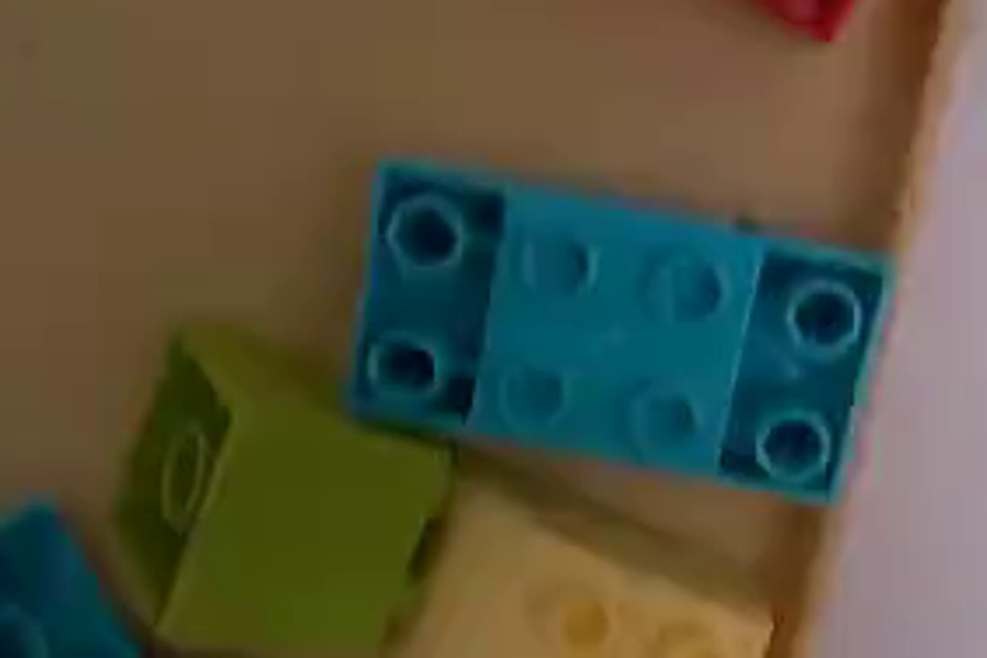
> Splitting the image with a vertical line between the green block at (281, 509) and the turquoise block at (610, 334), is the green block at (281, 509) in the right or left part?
left
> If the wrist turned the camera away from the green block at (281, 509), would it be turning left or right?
right
